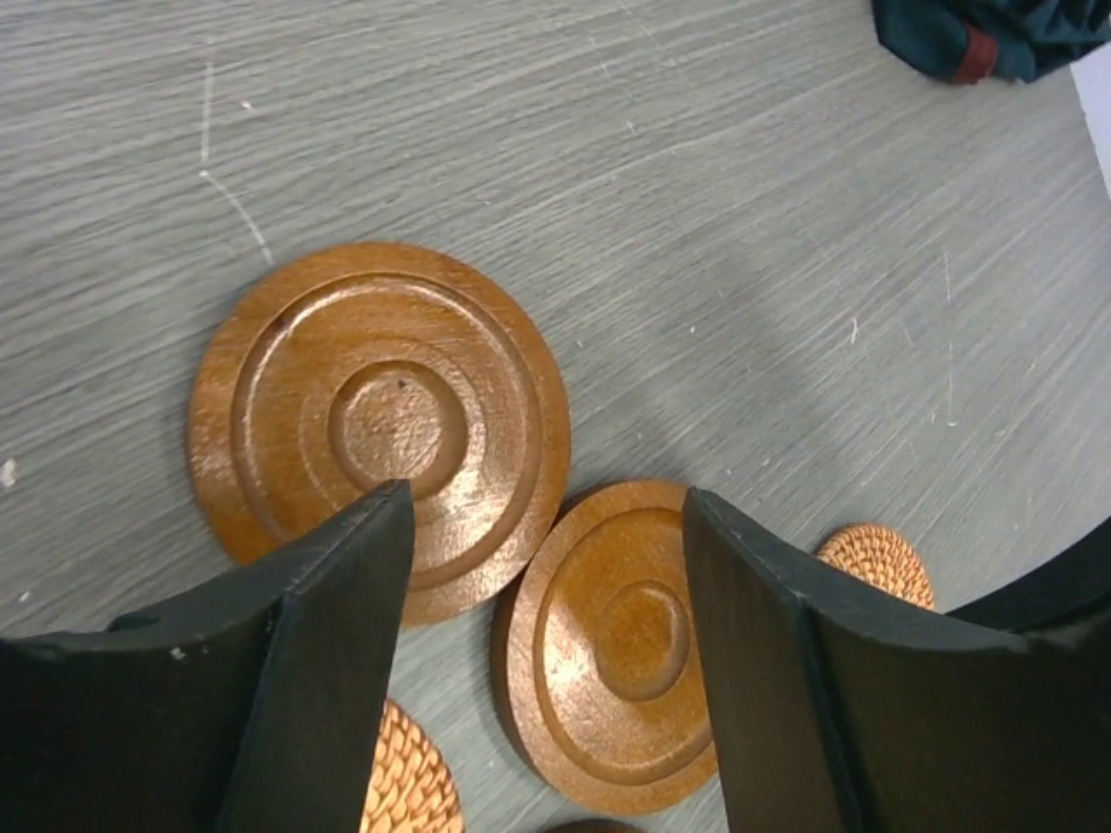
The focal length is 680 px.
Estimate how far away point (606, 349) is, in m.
0.242
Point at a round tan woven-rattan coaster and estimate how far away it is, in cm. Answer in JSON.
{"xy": [874, 554], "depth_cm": 30.2}
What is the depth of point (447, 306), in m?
0.202
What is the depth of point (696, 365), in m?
0.264
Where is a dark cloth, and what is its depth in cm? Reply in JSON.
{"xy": [962, 42], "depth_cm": 34.5}
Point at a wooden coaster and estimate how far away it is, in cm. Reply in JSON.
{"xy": [375, 363], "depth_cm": 19.0}
